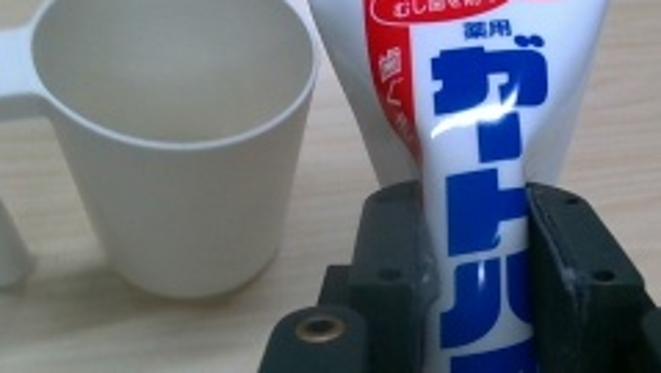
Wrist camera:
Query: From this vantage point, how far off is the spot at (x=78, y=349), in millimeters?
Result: 218 mm
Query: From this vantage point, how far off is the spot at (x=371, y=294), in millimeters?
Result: 75 mm
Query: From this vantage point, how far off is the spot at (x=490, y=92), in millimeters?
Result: 92 mm
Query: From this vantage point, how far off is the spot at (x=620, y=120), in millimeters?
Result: 326 mm
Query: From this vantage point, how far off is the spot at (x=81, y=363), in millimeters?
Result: 215 mm
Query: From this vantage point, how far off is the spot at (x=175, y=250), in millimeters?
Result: 197 mm
